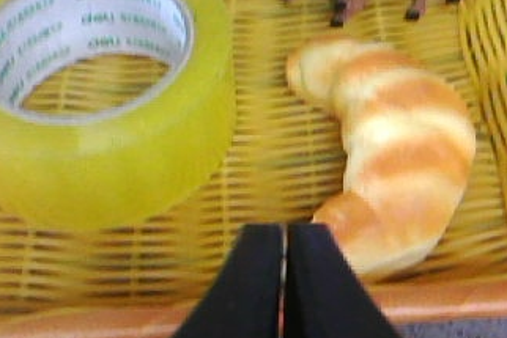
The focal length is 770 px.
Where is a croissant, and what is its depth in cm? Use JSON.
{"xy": [408, 140], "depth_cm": 26.9}
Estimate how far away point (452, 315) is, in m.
0.205
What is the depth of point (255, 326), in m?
0.083
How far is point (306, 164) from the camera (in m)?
0.308
